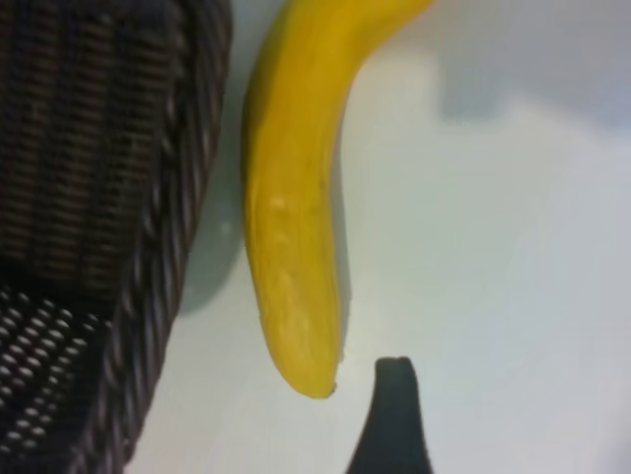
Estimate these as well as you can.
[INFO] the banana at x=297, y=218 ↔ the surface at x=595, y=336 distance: 15.3cm
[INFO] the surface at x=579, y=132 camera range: 23.5cm
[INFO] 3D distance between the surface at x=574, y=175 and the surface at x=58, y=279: 26.7cm
